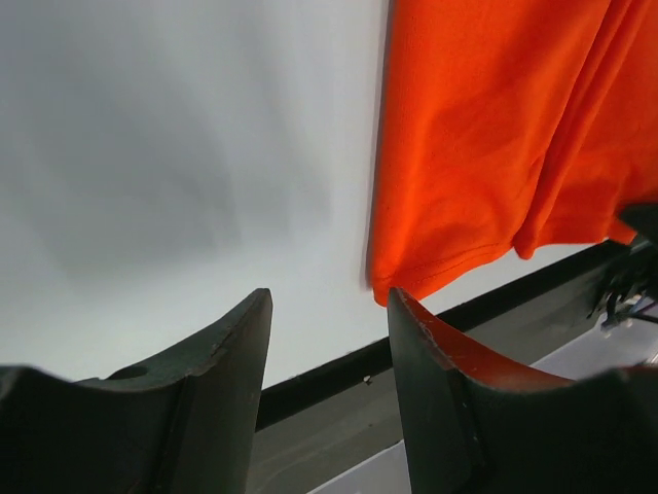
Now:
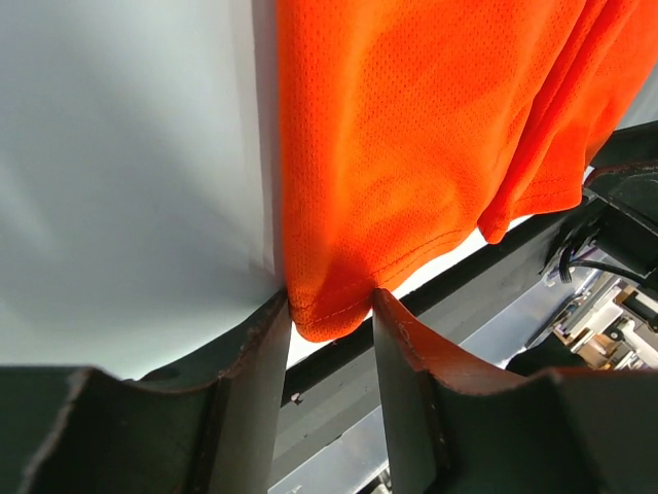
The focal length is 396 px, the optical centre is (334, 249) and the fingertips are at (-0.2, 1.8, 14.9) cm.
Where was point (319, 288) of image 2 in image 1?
[395, 266]
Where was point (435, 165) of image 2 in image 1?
[475, 192]
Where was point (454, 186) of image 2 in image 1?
[490, 209]
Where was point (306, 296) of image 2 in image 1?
[386, 270]
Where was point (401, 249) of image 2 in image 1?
[453, 250]
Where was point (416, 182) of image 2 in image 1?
[463, 203]
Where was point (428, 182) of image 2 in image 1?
[471, 204]
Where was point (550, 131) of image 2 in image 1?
[559, 175]
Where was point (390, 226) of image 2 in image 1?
[444, 232]
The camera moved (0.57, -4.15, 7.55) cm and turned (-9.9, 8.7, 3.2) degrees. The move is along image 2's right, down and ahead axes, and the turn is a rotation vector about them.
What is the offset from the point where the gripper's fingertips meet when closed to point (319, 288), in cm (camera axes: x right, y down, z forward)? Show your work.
Same point in image 1: (395, 266)
Lens distortion: small
Without the rotation = (395, 266) rotated by (9.9, -8.7, -3.2) degrees = (333, 196)
Parallax in y = 196 - 288 = -92 px
Pixels from centre = 196 - 249 = -53 px
Depth = (focal length * move down - pixels from centre * move ahead) / parallax = (396 * (-4.15) - (-53) * 7.55) / (-92) = (-1643.4 - (-400.15)) / (-92) = -1243.25 / (-92) = 13.5 cm
Right of the camera = (x - centre x) * depth / focal length = (319 - 334) * 13.5 / 396 = -0.5 cm
Down from the camera = (y - centre y) * depth / focal length = (288 - 249) * 13.5 / 396 = 1.3 cm
Offset = (right, down, depth) - fingertips = (-0.5, 1.3, 13.5) - (-0.2, 1.8, 14.9) = (-0.3, -0.5, -1.4) cm
Would the fingertips close on that exact spot? maybe
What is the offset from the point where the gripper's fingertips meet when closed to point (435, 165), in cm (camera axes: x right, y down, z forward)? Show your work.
Same point in image 1: (475, 192)
Lens distortion: small
Without the rotation = (475, 192) rotated by (9.9, -8.7, -3.2) degrees = (409, 117)
Parallax in y = 117 - 165 = -48 px
Pixels from centre = 117 - 249 = -132 px
Depth = (focal length * move down - pixels from centre * move ahead) / parallax = (396 * (-4.15) - (-132) * 7.55) / (-48) = (-1643.4 - (-996.6)) / (-48) = -646.8 / (-48) = 13.5 cm
Right of the camera = (x - centre x) * depth / focal length = (435 - 334) * 13.5 / 396 = 3.4 cm
Down from the camera = (y - centre y) * depth / focal length = (165 - 249) * 13.5 / 396 = -2.9 cm
Offset = (right, down, depth) - fingertips = (3.4, -2.9, 13.5) - (-0.2, 1.8, 14.9) = (3.6, -4.7, -1.4) cm
Would the fingertips close on that exact spot? no
